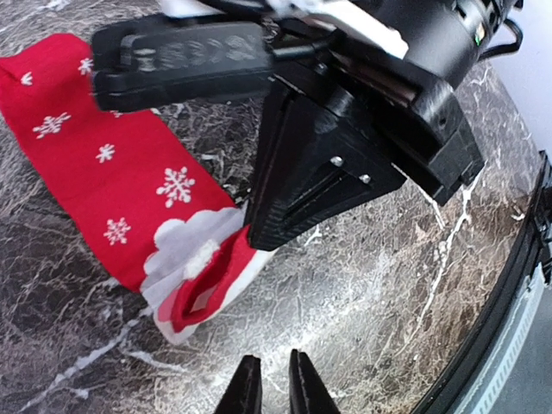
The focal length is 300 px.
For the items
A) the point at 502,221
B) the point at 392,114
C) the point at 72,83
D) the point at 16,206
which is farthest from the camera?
the point at 502,221

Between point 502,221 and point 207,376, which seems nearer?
point 207,376

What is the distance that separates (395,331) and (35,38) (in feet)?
1.205

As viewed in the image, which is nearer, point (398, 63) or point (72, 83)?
point (398, 63)

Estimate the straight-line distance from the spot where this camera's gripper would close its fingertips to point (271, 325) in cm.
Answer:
8.5

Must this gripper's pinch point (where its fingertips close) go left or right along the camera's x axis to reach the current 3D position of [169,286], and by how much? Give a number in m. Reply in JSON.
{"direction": "left", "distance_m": 0.054}

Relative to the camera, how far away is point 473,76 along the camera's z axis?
0.387 meters

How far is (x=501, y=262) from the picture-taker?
28.5cm

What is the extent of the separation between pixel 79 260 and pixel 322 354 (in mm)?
161

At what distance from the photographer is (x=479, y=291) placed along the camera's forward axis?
0.256m

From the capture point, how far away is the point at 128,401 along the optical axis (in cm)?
13.1

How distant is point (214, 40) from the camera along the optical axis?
6.6 cm

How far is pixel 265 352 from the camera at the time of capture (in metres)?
0.167

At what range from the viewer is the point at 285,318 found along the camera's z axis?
177 mm

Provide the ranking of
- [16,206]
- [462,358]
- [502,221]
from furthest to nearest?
[502,221] → [462,358] → [16,206]

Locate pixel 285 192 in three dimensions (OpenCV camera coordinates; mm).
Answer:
(7, -6, 120)

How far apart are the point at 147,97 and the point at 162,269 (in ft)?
0.346

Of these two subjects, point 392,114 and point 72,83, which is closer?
point 392,114

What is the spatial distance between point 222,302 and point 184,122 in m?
0.117

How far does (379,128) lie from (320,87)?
27mm

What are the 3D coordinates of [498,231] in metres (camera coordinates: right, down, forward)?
(0.288, 0.029, 0.295)

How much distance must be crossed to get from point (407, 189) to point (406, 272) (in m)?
0.073

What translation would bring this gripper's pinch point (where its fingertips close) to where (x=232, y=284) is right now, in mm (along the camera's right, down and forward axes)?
(-20, -14, 52)

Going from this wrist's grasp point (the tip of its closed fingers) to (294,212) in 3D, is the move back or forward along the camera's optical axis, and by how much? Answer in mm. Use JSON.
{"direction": "forward", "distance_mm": 51}

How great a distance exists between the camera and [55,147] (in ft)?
0.476

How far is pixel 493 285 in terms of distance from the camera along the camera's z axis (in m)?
0.269

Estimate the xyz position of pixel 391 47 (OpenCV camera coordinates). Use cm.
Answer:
(3.6, -4.7, 7.4)
